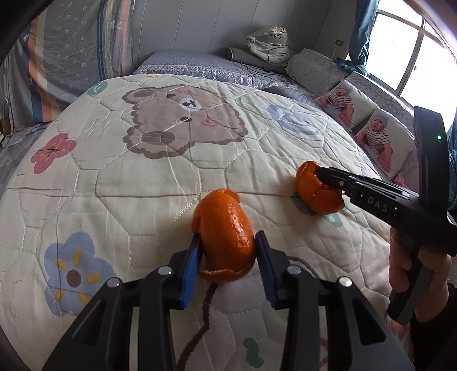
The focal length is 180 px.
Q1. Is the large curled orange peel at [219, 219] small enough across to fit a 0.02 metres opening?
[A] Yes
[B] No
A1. [B]

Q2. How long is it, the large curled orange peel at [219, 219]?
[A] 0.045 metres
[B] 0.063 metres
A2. [B]

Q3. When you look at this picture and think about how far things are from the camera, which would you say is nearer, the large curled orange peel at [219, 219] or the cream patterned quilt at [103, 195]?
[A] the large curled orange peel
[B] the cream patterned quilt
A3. [A]

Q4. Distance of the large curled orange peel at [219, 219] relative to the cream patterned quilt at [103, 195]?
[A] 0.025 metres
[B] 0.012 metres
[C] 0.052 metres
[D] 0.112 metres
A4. [D]

